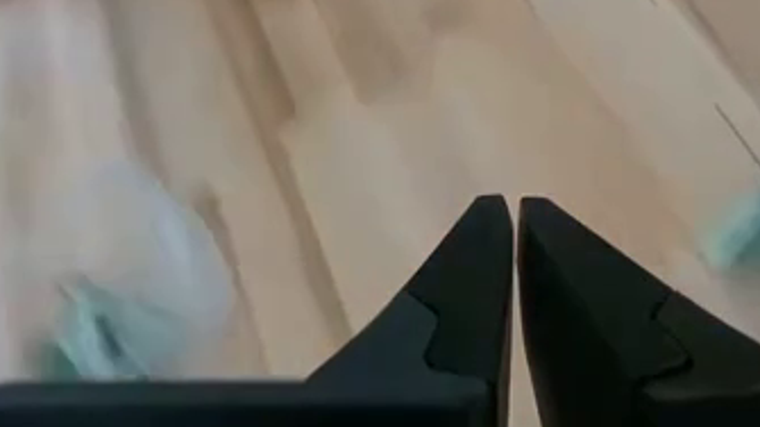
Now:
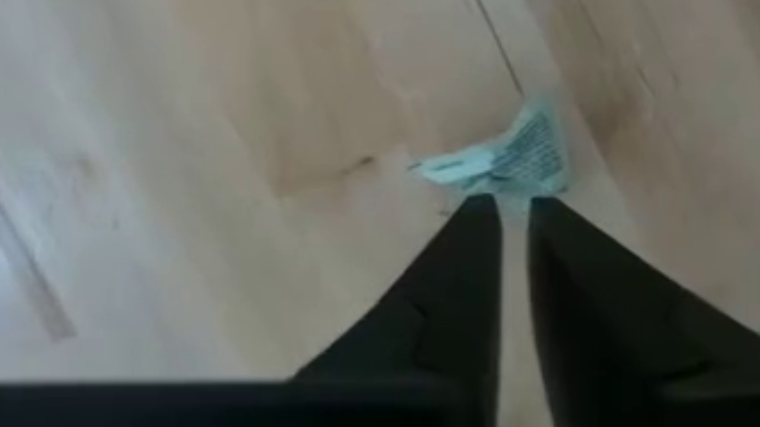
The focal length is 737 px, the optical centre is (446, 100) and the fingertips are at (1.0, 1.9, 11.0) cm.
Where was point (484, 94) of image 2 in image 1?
[742, 187]
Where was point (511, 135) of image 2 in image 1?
out of view
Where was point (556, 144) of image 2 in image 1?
out of view
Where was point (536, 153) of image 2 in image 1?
out of view
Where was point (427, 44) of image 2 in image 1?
[693, 158]
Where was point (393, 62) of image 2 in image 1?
[668, 175]
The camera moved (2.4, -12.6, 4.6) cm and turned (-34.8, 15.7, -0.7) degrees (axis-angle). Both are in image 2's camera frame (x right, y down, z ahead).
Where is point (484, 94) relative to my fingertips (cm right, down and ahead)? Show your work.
In image 1: (742, 187)
Lens distortion: small
With the camera's turn undone = (742, 187) rotated by (34.8, -15.7, 0.7) degrees = (543, -282)
Shift in y = -282 − 94 = -376 px
Pixels from centre = -282 − 100 = -382 px
Depth = (focal length × move down − pixels from centre × move ahead) ÷ shift = (737 × (-12.6) − (-382) × 4.6) ÷ (-376) = (-9286.2 − (-1757.2)) ÷ (-376) = -7529 ÷ (-376) = 20.0 cm
Right of the camera = (x − centre x) × depth ÷ focal length = (484 − 446) × 20.0 ÷ 737 = 1.0 cm
Down from the camera = (y − centre y) × depth ÷ focal length = (94 − 100) × 20.0 ÷ 737 = -0.2 cm
Offset = (right, down, depth) − fingertips = (1.0, -0.2, 20.0) − (1.0, 1.9, 11.0) = (0.0, -2.1, 9.0) cm
Between the fingers? no
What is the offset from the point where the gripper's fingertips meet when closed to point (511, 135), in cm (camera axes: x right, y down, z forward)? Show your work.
In image 1: out of view, so can't triangulate
Estimated depth ≈ 19.4 cm
Right of the camera = (x − centre x) × depth ÷ focal length = (511 − 446) × 19.4 ÷ 737 = 1.7 cm
Down from the camera = (y − centre y) × depth ÷ focal length = (135 − 100) × 19.4 ÷ 737 = 0.9 cm
Offset = (right, down, depth) − fingertips = (1.7, 0.9, 19.4) − (1.0, 1.9, 11.0) = (0.7, -1.0, 8.4) cm
Between the fingers? no
